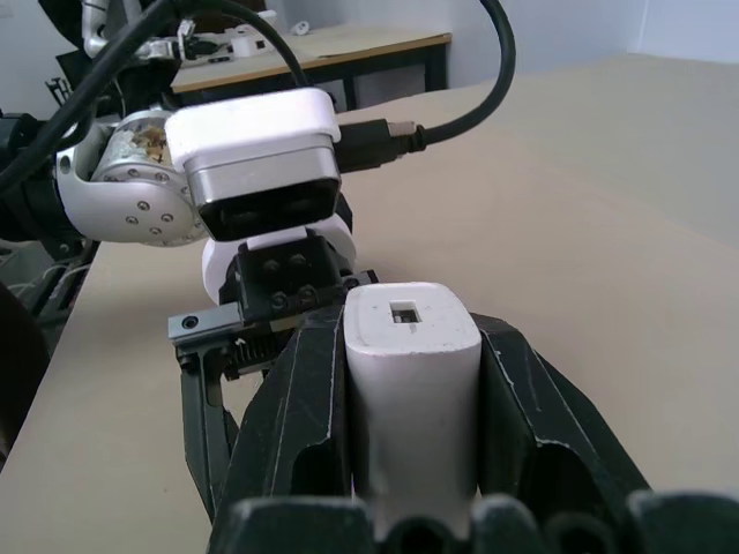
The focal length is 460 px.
Is the surface at (x=305, y=406) nearer than 10 cm to the camera or not?

yes

Tell me which of the surface at (x=691, y=486) and the white charger at (x=409, y=380) sits nearer to the lens. Answer in a sentence.

I'd say the white charger at (x=409, y=380).

Who is nearer to the camera, the surface at (x=173, y=152) or the surface at (x=483, y=432)? Answer in a sentence.

Pretty sure it's the surface at (x=483, y=432).

